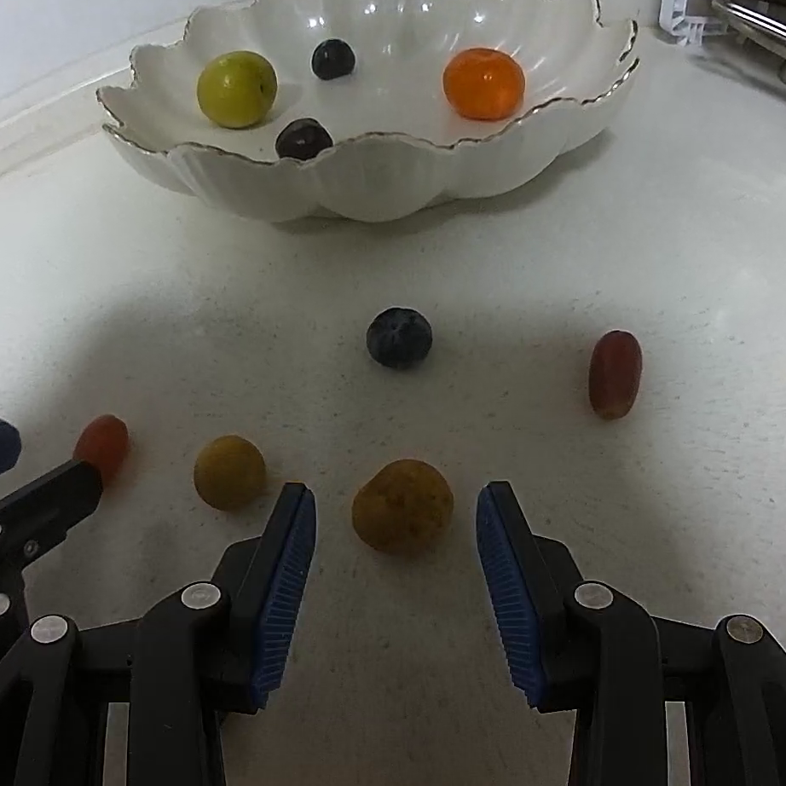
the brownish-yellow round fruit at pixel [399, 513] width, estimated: 0.03 m.
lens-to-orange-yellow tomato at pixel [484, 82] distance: 0.25 m.
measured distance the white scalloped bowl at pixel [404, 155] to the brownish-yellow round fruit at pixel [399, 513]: 0.11 m.
